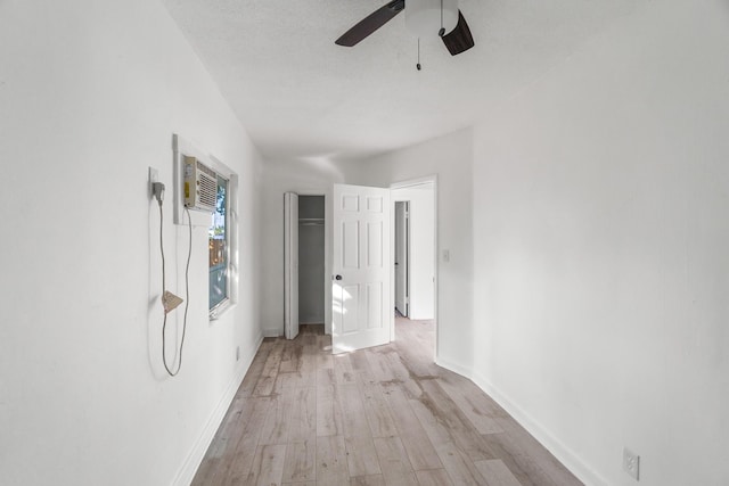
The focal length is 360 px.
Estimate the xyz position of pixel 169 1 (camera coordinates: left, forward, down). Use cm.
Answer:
(88, 161, -108)

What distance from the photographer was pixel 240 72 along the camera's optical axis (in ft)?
7.52

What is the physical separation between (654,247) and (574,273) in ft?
1.71

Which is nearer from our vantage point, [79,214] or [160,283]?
[79,214]

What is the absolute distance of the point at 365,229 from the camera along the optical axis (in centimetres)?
427

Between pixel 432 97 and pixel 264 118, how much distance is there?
148cm

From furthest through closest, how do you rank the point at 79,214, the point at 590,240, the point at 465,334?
1. the point at 465,334
2. the point at 590,240
3. the point at 79,214

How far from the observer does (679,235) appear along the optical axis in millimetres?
1490

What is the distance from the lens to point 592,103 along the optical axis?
1948 millimetres

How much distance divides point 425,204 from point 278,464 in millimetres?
4314

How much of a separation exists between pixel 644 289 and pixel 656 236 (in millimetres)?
254

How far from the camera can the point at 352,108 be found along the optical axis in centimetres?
293

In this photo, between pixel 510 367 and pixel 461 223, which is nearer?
pixel 510 367

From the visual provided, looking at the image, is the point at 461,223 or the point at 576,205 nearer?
the point at 576,205

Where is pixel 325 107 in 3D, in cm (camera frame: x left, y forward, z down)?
(32, 290, -110)

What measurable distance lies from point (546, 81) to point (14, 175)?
2.65 meters

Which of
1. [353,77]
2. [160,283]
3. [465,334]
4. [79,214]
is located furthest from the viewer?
[465,334]

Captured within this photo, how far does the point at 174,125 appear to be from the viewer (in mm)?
1812

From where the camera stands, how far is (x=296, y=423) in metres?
2.58

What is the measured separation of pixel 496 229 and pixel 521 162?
60cm

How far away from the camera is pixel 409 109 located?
2967 mm

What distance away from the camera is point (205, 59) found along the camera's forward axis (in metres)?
2.13

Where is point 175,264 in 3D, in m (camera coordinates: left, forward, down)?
(0.96, 1.83, 0.11)
